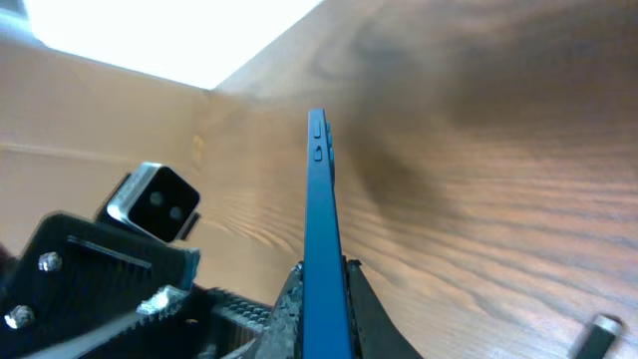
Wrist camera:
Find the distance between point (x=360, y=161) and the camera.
33.9 centimetres
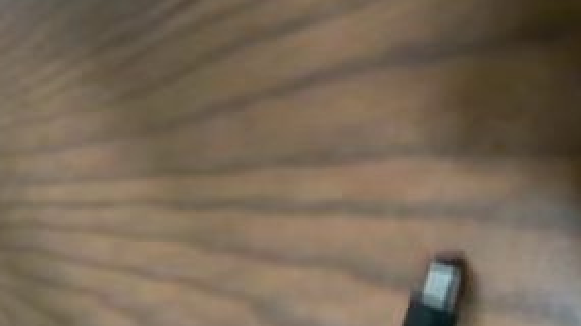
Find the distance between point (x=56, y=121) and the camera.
25.1 centimetres
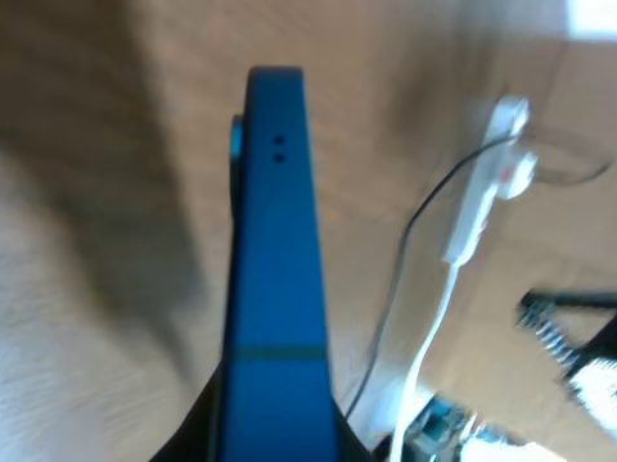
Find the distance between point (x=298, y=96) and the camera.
9.2 centimetres
